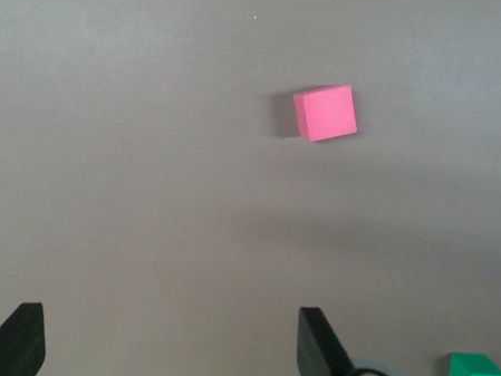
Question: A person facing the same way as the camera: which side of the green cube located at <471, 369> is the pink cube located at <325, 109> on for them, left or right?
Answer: Left.

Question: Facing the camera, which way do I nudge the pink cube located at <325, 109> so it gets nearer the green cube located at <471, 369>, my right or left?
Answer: Left.

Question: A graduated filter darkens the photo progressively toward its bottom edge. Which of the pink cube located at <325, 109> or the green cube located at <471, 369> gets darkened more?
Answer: The green cube.

